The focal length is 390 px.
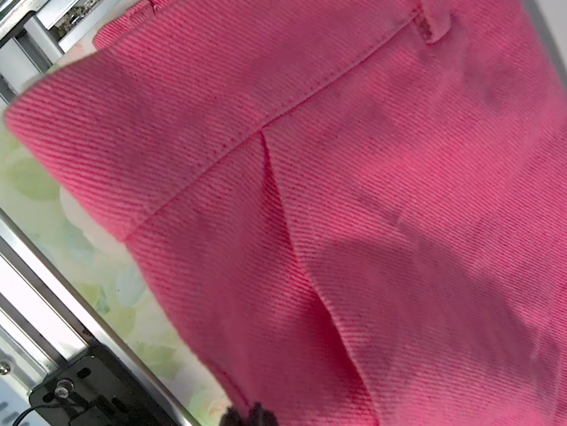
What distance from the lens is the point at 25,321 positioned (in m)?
0.262

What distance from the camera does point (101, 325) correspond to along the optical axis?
26.8 centimetres

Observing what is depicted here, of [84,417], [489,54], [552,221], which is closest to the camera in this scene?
[489,54]

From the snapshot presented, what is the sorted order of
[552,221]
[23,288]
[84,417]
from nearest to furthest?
1. [552,221]
2. [23,288]
3. [84,417]

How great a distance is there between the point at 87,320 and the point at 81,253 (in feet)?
0.159

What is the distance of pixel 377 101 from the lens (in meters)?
0.175

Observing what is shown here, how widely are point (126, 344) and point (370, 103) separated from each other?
0.226 m

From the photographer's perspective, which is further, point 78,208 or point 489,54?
point 78,208

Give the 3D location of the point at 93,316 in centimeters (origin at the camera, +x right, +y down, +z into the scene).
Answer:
(-13.5, 6.8, 26.5)

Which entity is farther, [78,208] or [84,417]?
[84,417]

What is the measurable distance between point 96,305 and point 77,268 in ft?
0.095

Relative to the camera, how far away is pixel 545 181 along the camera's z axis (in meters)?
0.227

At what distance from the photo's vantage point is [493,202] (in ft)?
0.697

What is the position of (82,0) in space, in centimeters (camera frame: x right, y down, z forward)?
(-12.1, -11.8, 21.5)

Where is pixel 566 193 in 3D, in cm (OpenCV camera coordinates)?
(15.6, -1.1, 23.3)

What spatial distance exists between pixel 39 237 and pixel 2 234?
0.94 inches

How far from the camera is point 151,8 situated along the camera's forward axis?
0.673 feet

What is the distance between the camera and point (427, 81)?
0.188 metres

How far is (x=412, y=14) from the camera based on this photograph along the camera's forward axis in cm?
18.7

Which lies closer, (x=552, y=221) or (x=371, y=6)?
(x=371, y=6)

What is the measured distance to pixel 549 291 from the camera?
23.2 cm

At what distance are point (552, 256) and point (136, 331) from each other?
0.863 feet

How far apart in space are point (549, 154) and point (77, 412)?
1.125 ft
